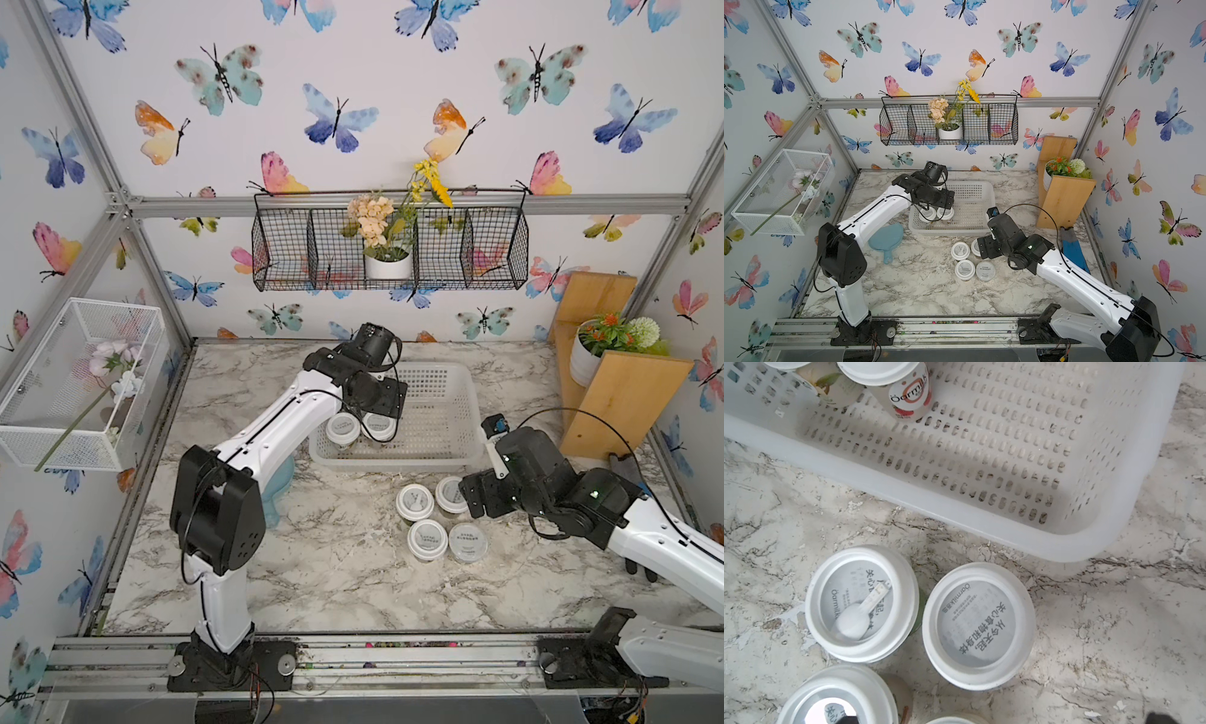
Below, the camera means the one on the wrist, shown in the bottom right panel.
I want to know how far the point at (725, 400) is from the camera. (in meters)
0.270
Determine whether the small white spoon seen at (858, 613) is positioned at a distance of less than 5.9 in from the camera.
No.
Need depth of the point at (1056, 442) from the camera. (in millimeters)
288
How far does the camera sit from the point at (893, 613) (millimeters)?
199
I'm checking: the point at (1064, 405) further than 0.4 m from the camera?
No.
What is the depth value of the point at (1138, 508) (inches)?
10.4
